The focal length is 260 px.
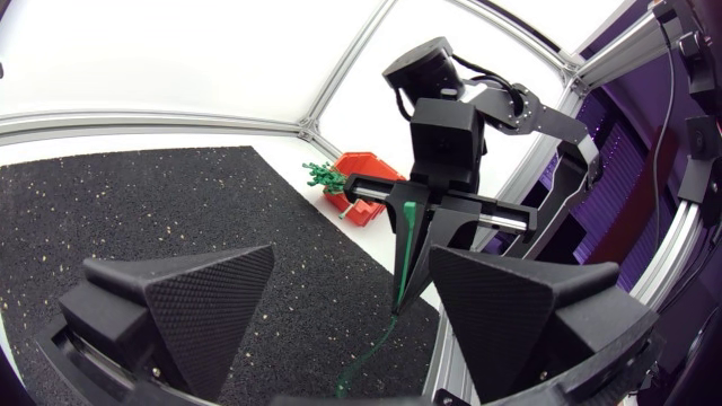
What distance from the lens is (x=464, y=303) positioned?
0.240 feet

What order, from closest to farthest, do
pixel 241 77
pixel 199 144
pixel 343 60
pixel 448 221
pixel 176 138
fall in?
pixel 448 221 → pixel 176 138 → pixel 199 144 → pixel 241 77 → pixel 343 60

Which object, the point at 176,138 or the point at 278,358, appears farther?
the point at 176,138

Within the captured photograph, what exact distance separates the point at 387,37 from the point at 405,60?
75.0 cm

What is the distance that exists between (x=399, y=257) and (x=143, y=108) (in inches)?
22.39

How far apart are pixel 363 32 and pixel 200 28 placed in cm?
60.7

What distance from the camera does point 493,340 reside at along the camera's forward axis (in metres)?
0.055

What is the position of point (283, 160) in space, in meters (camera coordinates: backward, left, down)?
(-0.688, 0.184, -0.064)

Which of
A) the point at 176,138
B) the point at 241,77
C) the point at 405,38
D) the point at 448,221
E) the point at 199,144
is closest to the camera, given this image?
the point at 448,221

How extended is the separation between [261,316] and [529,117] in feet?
1.254

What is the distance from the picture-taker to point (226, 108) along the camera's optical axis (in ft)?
2.029

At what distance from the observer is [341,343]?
0.946ft

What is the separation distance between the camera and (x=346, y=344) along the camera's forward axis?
0.290 metres

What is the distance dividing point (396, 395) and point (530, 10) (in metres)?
0.958

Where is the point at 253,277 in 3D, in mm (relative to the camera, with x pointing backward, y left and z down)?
(-89, 37, 36)

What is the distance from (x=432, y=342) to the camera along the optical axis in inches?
14.57

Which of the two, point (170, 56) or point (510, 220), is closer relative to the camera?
point (510, 220)

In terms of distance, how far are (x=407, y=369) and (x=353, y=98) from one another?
2.772 feet

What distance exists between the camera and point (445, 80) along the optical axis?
197 mm

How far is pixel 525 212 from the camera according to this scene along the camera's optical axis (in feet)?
0.520

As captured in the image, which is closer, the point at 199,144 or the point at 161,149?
the point at 161,149

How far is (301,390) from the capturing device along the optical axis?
0.201 m

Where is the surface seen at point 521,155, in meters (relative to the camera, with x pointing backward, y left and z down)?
(-0.694, -0.556, -0.094)
